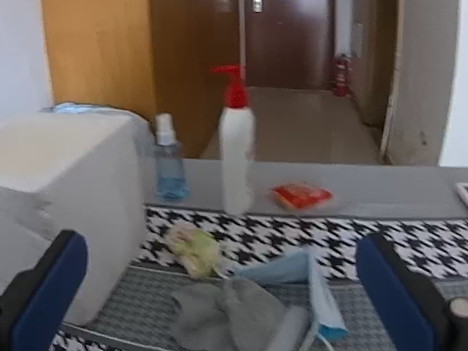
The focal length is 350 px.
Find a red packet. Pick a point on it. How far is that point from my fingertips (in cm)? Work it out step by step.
Where the fingertips would meet: at (223, 233), depth ≈ 12.9 cm
Red packet: at (301, 194), depth ≈ 47.4 cm
Ahead = object depth - fingertip depth = 47.4 - 12.9 = 34.5 cm
Right of the fingertips ≈ 11.0 cm
Down from the fingertips ≈ 4.4 cm
Straight-line distance = sqrt(ahead^2 + right^2 + down^2) = sqrt(34.5^2 + 11.0^2 + 4.4^2) = 36.5 cm
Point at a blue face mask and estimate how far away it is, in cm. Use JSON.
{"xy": [322, 294], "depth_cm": 29.7}
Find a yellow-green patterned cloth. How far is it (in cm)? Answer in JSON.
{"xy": [194, 243], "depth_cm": 37.8}
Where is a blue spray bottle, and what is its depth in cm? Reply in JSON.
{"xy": [168, 159], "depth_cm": 49.6}
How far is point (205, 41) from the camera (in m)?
2.356
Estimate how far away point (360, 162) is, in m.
2.198
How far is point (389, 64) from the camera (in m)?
2.552
